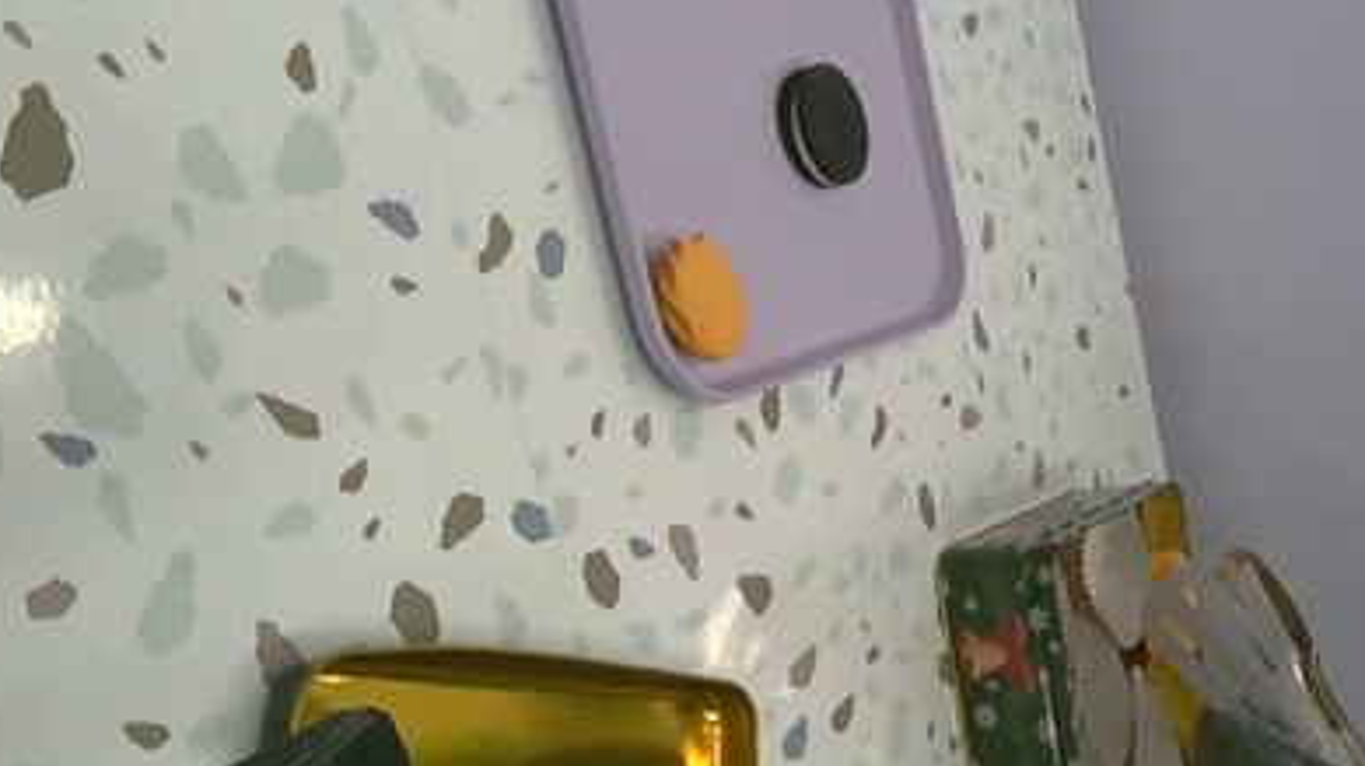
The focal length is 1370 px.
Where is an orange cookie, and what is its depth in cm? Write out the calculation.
Pixel: (698, 288)
Edges: (682, 242), (721, 358)
Size in the image = √((721 − 682)² + (358 − 242)²) = 122 px
Physical size ≈ 3.9 cm
Distance = focal length × physical size ÷ size in the image = 1370 × 3.9 ÷ 122 = 43.8 cm
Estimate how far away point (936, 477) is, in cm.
59.5
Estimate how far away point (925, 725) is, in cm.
57.0
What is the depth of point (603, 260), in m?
0.428
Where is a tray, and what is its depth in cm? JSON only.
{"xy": [691, 5], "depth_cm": 47.1}
